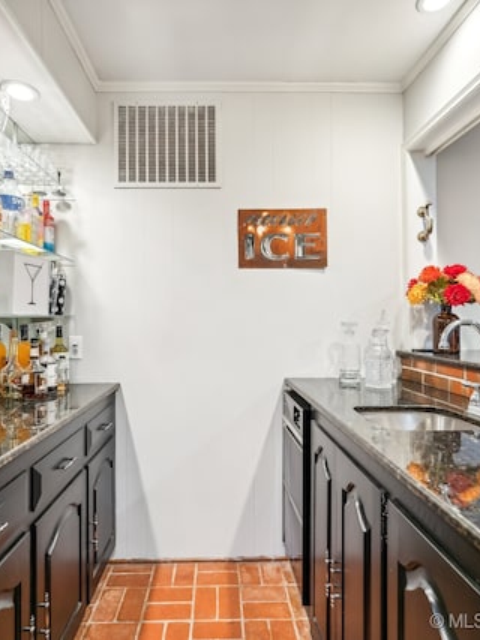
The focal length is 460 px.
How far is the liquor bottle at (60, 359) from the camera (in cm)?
226.2
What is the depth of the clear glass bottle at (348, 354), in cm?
254.9
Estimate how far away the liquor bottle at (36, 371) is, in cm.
200.6
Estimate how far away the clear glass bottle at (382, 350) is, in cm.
224.2
